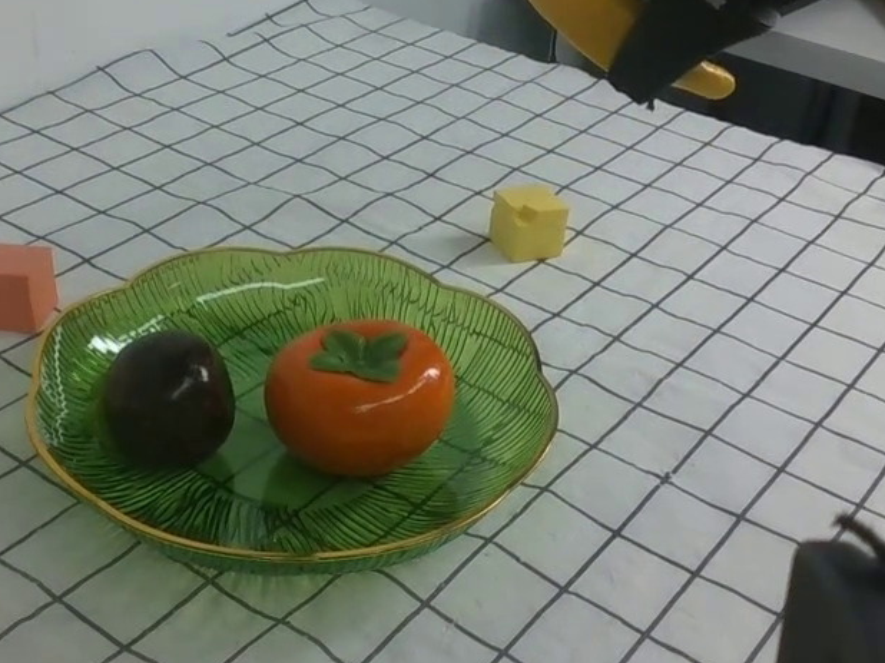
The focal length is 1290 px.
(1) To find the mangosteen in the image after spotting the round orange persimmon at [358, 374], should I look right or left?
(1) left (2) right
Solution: (1)
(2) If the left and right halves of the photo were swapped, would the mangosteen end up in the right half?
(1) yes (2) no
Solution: (1)
